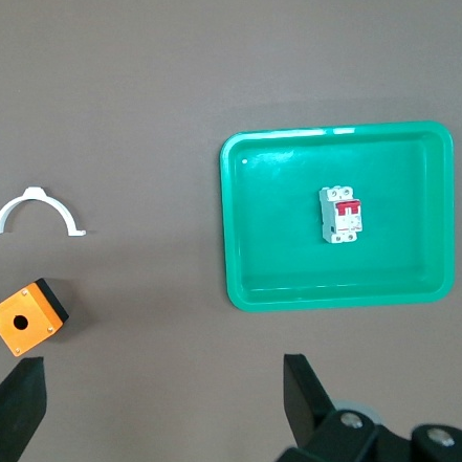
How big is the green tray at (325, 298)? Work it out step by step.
True size ≈ 33.8 cm
Opposite edges: (222, 222), (455, 210)
Apparent size = √((455 - 222)² + (222 - 210)²) = 233 px
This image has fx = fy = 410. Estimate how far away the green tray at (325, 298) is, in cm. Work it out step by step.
Distance from the camera = focal length × true size / apparent size = 410 × 33.8 / 233 = 59.5 cm
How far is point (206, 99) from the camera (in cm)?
60.1
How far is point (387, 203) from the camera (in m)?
0.607
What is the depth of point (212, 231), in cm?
61.8
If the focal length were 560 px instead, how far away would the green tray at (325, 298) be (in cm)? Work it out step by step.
Distance from the camera = focal length × true size / apparent size = 560 × 33.8 / 233 = 81.2 cm
